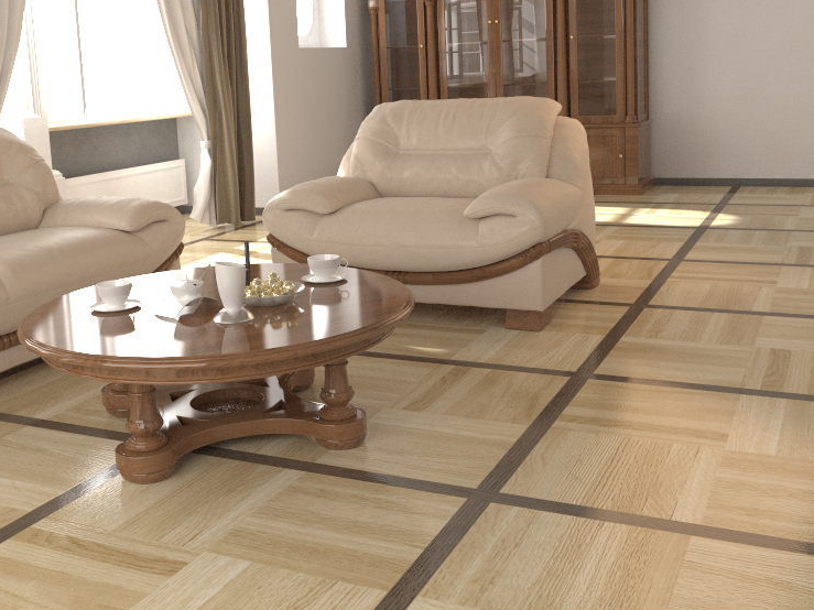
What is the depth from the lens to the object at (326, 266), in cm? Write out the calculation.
Edges: (307, 263), (344, 263)
True span across the view ≈ 12.1 cm
Span in pixels = 344 - 307 = 37 px
Focal length ≈ 980 px
Depth = focal length * true span / span in pixels = 980 * 12.1 / 37 = 320.5 cm
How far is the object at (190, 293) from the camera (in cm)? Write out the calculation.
Edges: (161, 301), (217, 301)
True span across the view ≈ 16.2 cm
Span in pixels = 217 - 161 = 56 px
Depth = focal length * true span / span in pixels = 980 * 16.2 / 56 = 283.5 cm
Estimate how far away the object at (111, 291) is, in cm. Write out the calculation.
Edges: (94, 286), (131, 286)
True span across the view ≈ 11.1 cm
Span in pixels = 131 - 94 = 37 px
Depth = focal length * true span / span in pixels = 980 * 11.1 / 37 = 294.0 cm
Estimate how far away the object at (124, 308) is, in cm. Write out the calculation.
Edges: (91, 311), (140, 303)
True span across the view ≈ 14.8 cm
Span in pixels = sqrt((140 - 91)^2 + (311 - 303)^2) = 50 px
Depth = focal length * true span / span in pixels = 980 * 14.8 / 50 = 290.1 cm
